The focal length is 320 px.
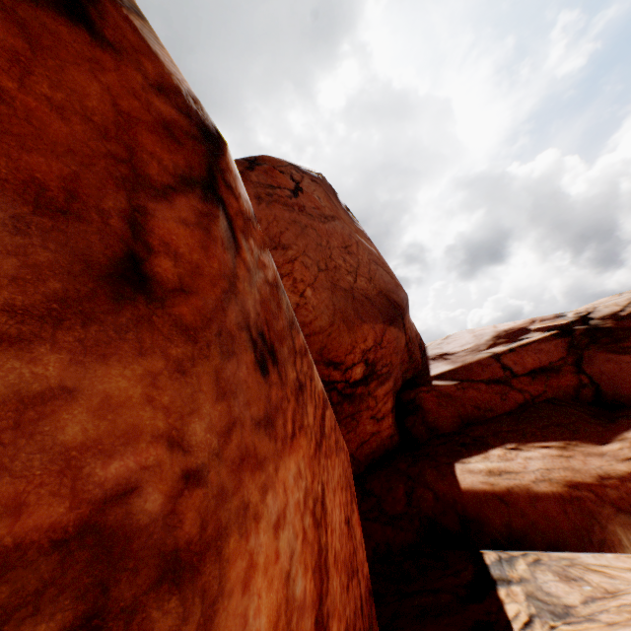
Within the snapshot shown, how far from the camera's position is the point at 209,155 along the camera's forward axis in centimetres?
200

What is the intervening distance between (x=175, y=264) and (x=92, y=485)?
0.96 meters

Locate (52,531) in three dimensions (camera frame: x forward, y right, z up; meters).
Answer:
(0.93, -0.77, -0.64)

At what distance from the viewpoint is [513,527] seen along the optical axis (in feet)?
23.4

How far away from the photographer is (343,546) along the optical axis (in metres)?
3.46

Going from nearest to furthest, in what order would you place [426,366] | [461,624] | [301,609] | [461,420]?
[301,609] → [461,624] → [461,420] → [426,366]

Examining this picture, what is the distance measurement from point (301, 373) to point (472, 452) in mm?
8626

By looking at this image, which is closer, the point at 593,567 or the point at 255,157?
the point at 593,567

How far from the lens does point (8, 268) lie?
1.01 metres

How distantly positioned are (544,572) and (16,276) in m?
8.13

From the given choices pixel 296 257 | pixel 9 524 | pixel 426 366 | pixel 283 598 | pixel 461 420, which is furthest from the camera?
pixel 426 366

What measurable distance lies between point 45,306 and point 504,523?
943cm

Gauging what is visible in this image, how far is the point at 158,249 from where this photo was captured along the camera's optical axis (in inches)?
58.7

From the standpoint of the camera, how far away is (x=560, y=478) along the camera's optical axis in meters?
7.74

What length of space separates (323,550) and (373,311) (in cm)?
841

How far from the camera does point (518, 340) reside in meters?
12.9

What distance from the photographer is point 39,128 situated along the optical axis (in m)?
1.20

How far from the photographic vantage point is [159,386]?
4.31ft

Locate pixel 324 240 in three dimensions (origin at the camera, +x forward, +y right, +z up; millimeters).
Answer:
(10758, 319, 2572)

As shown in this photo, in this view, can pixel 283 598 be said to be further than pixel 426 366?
No

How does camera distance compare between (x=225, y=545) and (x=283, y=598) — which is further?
(x=283, y=598)

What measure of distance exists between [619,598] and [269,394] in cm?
639

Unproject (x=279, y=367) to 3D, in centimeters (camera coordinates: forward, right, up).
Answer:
(248, -28, -41)
